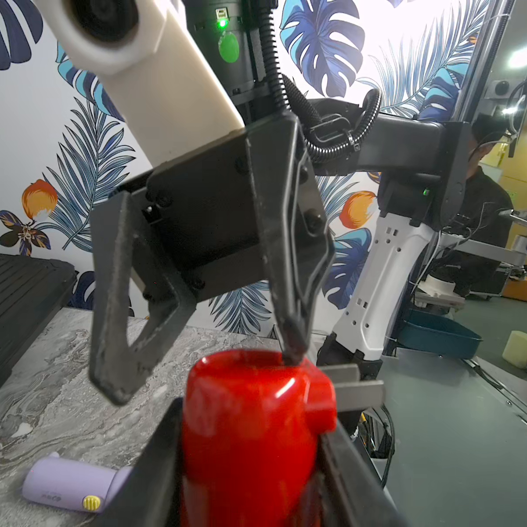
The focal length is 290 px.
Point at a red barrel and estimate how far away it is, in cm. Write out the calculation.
Position in the image: (259, 409)
Edge pixels: (182, 438), (317, 438)
Size in pixels = 317 - 182 = 135 px
Physical size ≈ 3.4 cm
Depth = focal length × physical size / size in pixels = 290 × 3.4 / 135 = 7.3 cm
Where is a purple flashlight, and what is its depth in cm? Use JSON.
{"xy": [66, 484], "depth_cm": 30.7}
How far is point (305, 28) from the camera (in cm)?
57.9
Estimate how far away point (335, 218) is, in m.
0.696
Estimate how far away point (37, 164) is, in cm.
61.4
